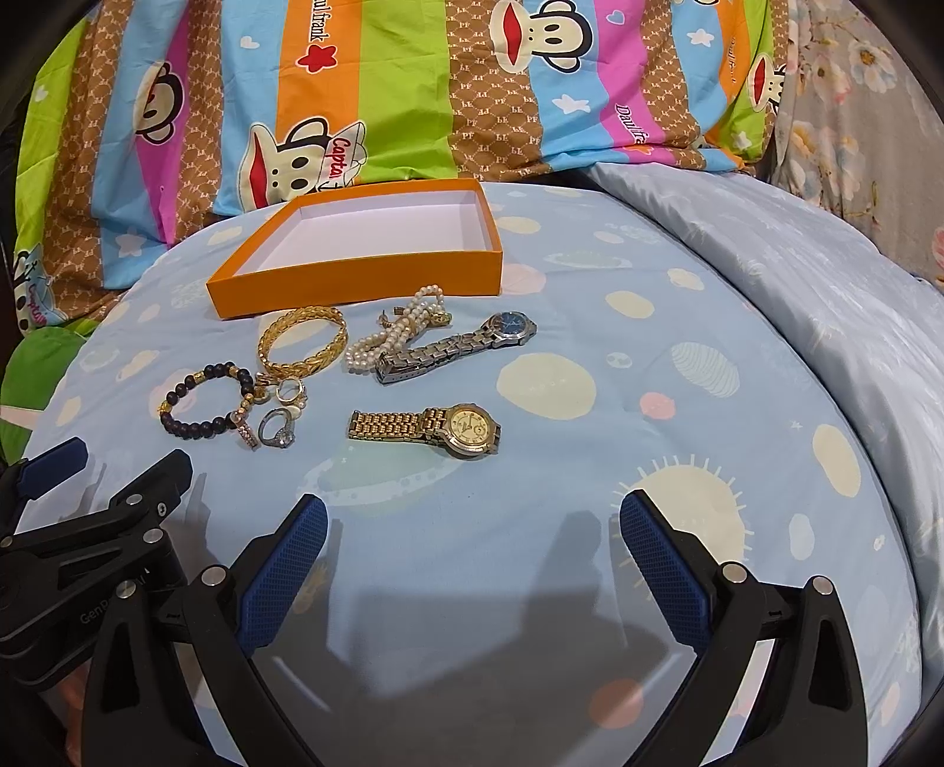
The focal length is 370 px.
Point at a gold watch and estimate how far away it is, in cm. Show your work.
Pixel: (464, 429)
Endpoints: (348, 430), (500, 430)
Size in pixels = 500 - 348 = 152 px
Actual size: about 6.7 cm
Depth = focal length * actual size / size in pixels = 370 * 6.7 / 152 = 16.3 cm
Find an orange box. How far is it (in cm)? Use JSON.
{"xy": [371, 241], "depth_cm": 30.1}
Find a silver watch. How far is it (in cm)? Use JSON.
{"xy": [506, 328], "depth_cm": 20.0}
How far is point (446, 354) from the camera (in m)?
0.186
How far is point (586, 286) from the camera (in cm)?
24.7
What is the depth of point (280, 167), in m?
0.414
